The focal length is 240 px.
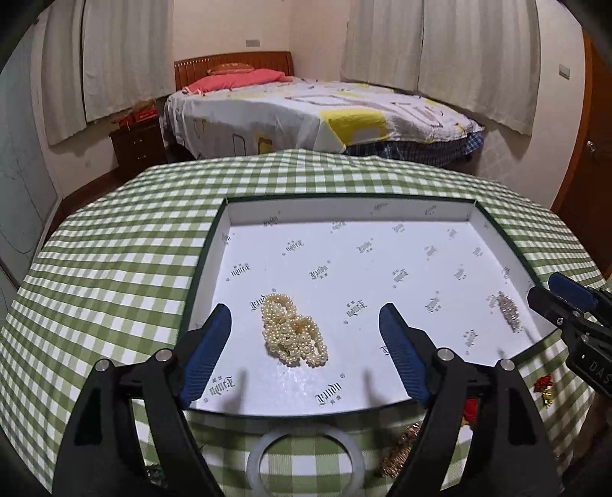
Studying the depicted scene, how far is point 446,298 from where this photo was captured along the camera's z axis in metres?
0.188

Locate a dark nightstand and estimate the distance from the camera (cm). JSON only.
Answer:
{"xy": [138, 143], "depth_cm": 143.1}

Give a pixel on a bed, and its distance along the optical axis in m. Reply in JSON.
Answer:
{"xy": [306, 115], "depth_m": 0.476}

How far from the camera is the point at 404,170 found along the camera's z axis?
448mm

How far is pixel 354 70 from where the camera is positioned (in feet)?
5.256

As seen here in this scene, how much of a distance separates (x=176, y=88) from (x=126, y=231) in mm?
2185

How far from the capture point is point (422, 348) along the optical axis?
0.075 meters

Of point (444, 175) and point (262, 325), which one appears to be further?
point (444, 175)

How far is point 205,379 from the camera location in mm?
75

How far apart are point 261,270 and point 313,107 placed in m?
0.481

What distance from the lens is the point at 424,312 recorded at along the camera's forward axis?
178mm

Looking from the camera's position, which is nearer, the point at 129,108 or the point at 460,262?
the point at 460,262

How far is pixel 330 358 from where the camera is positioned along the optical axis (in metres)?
0.152

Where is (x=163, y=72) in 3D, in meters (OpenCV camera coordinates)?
(-1.272, -1.561, 1.372)

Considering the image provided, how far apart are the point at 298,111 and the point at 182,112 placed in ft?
4.087

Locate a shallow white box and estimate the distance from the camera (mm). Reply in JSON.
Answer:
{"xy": [383, 208], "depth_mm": 265}

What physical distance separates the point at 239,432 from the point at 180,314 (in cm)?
11.0

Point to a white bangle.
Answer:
(304, 459)

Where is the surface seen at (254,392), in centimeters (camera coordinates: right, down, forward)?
(-3.4, 9.6, 13.2)

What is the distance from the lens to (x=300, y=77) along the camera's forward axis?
2.198 metres
